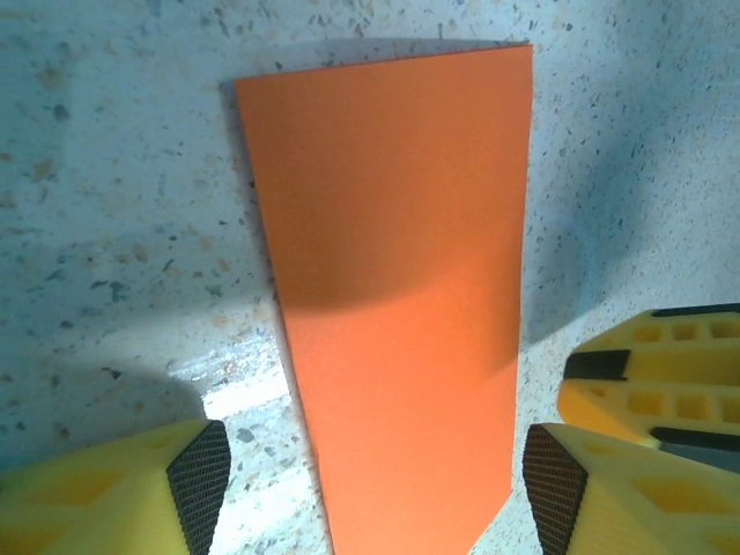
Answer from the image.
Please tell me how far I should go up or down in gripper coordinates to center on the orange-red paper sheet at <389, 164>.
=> up 4.8 centimetres
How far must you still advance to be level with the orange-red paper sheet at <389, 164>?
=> 4.1 centimetres
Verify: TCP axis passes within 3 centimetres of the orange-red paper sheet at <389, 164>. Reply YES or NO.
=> NO
